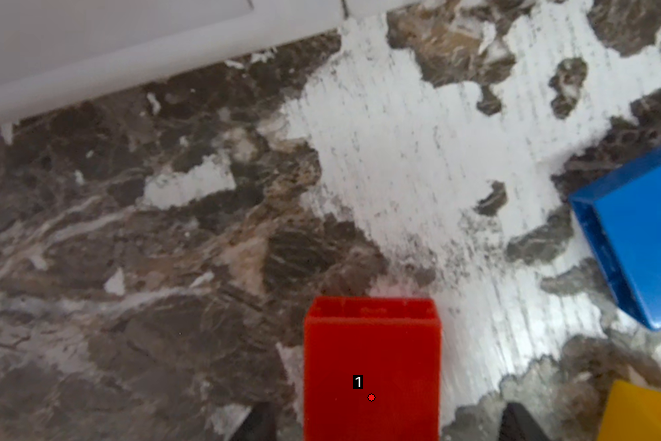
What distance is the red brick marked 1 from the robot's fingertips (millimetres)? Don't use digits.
ten millimetres
